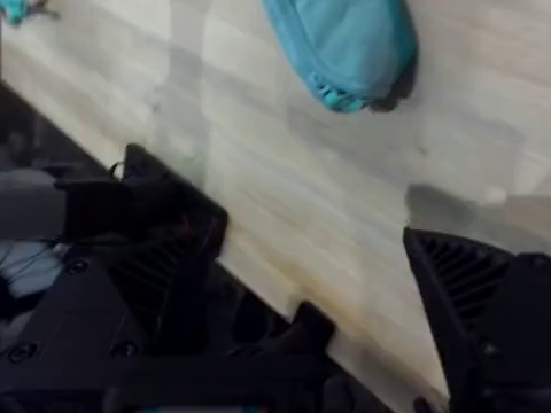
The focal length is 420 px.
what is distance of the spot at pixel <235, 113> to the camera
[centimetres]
45.7 cm
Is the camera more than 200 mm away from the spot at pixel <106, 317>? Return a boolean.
false
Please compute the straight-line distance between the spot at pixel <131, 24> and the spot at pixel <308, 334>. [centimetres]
44.0 cm
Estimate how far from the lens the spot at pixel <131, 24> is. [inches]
21.6 in
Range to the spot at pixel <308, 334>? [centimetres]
42.3 cm
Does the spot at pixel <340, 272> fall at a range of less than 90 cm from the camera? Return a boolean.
true
